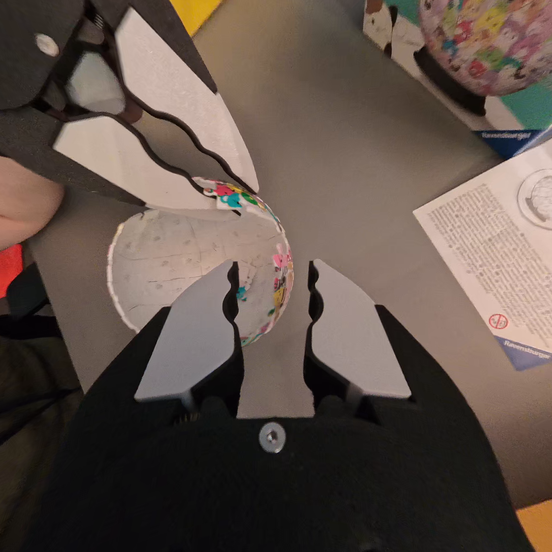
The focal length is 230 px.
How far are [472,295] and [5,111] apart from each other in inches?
11.75

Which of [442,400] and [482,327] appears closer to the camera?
[442,400]

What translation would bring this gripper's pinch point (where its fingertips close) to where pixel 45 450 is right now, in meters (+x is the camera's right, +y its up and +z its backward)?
(-0.301, -0.235, -0.159)

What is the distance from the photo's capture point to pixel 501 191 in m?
0.19

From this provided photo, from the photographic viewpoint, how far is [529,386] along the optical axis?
0.17 m

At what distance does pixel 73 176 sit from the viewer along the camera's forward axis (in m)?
0.11

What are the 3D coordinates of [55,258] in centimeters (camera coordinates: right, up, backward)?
(-31.0, 2.5, -32.6)

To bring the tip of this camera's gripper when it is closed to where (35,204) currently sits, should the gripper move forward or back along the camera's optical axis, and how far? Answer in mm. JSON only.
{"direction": "forward", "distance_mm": 154}

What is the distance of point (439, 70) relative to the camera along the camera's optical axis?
0.19 meters

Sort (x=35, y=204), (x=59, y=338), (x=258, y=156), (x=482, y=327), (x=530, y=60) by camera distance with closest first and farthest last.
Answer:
1. (x=530, y=60)
2. (x=482, y=327)
3. (x=258, y=156)
4. (x=35, y=204)
5. (x=59, y=338)

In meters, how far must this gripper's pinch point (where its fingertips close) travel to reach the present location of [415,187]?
0.16

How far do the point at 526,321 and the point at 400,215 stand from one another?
0.12 m

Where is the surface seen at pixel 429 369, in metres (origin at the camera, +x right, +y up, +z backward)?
(0.046, -0.028, -0.069)

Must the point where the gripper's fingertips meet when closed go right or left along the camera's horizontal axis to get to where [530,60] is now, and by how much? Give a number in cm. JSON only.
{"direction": "right", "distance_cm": 15.5}

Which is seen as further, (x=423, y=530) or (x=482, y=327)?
(x=482, y=327)

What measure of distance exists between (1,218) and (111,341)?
20.9 centimetres

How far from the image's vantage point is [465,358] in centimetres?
18.7

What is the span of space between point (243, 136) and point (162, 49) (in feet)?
0.56

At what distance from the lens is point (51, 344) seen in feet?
1.38

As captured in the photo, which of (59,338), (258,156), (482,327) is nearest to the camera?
(482,327)

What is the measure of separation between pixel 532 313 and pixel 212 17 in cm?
46.3

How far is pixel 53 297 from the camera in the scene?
1.050 feet

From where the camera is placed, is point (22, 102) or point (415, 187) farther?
point (415, 187)

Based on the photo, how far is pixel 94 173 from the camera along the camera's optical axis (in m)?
0.11

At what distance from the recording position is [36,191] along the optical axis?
288 millimetres

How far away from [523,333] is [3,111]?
33.0 centimetres

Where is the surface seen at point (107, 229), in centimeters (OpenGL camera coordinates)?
(-22.2, 6.2, -30.5)
